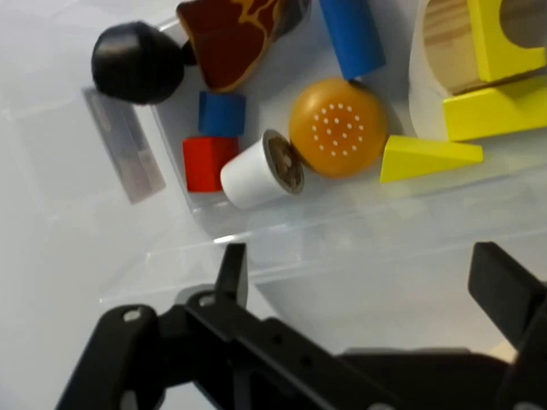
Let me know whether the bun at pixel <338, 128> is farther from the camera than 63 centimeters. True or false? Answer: False
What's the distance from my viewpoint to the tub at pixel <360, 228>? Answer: About 32.5 centimeters
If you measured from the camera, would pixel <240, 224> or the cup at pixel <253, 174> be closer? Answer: The cup at pixel <253, 174>
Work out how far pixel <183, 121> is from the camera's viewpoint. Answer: About 34.0 centimeters
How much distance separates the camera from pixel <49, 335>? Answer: About 47.2 centimeters
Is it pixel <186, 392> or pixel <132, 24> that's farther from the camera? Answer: Pixel <186, 392>
